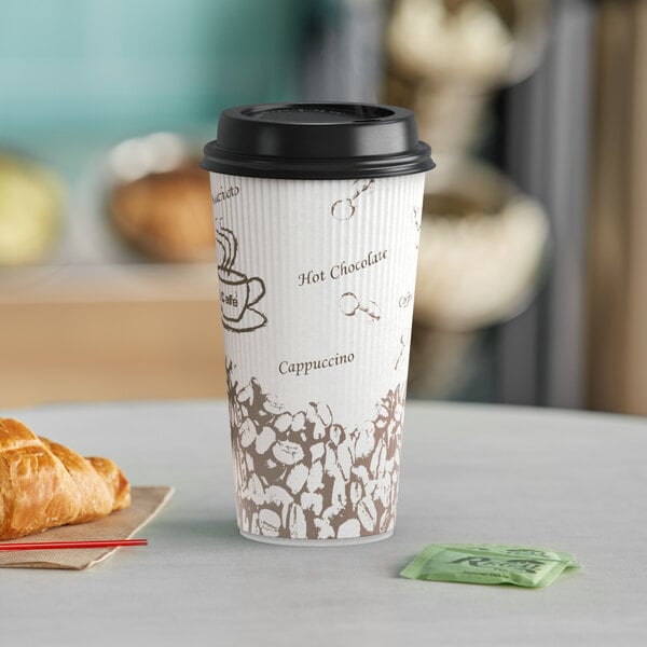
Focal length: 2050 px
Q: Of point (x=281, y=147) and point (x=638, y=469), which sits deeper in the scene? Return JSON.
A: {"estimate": "point (x=638, y=469)"}
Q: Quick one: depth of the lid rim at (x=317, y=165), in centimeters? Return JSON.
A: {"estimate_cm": 79.3}
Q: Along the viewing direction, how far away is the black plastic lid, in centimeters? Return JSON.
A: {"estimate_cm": 79.3}
